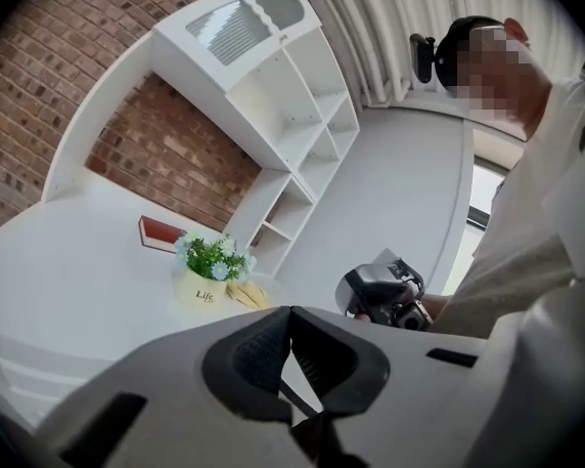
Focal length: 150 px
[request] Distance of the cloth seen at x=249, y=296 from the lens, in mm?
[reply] About 475 mm
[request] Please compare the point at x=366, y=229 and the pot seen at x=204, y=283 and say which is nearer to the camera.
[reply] The pot seen at x=204, y=283
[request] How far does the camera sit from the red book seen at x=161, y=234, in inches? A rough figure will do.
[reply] About 17 in
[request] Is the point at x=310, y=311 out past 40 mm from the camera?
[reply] Yes
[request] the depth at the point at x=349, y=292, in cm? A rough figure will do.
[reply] About 15 cm
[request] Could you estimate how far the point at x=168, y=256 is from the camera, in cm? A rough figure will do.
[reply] About 41 cm
